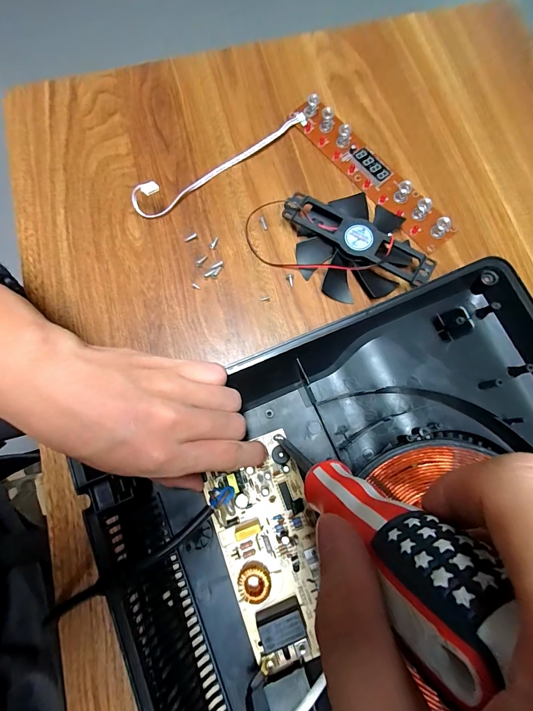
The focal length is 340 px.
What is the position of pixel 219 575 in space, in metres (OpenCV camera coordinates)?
(-0.033, 0.155, 0.240)

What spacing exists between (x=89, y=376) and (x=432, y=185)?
36.1cm

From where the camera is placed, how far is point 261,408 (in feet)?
0.879

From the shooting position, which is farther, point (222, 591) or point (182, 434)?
point (222, 591)

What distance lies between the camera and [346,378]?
0.270 metres

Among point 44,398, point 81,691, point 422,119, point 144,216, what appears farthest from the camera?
point 422,119

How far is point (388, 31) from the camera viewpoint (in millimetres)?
389

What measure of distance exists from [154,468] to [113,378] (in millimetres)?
55

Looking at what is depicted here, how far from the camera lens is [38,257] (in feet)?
1.053

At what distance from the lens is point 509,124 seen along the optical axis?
36.4 cm

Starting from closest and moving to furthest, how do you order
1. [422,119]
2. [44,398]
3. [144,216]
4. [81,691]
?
[44,398] → [81,691] → [144,216] → [422,119]

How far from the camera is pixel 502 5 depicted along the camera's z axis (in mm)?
407

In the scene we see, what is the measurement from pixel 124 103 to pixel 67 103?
6.0cm

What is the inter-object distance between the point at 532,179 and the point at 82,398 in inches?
17.88

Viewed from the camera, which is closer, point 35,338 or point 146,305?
point 35,338

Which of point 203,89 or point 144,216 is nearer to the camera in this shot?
point 144,216

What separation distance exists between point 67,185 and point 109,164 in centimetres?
4.6

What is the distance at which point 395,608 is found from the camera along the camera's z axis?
0.085 m

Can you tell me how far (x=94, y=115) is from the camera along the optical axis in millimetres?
357

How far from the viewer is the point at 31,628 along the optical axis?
330mm

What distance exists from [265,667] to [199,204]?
0.371 metres

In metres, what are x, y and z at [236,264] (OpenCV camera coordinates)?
(-0.028, -0.085, 0.320)

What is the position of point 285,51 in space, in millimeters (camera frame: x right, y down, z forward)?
(21, -346, 387)
